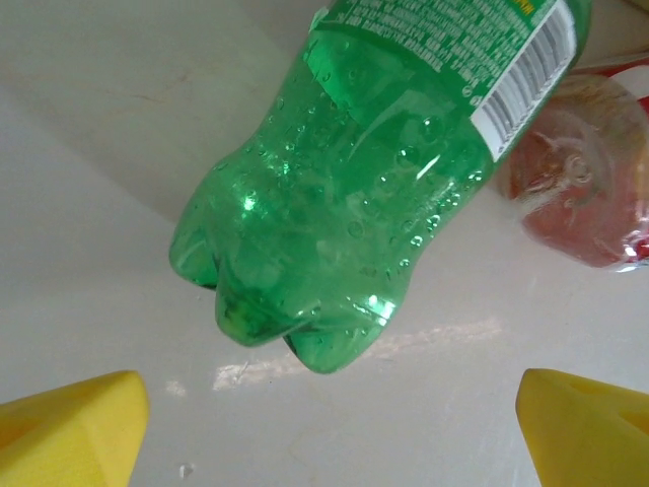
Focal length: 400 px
Reading the scene left to right like a line of text, which comes first, the amber bottle @ (x=583, y=193) or the green bottle @ (x=334, y=203)?
the green bottle
If the amber bottle @ (x=583, y=193) should be pushed away from the green bottle @ (x=334, y=203), do the fingers go on its left or right side in the camera image?
left
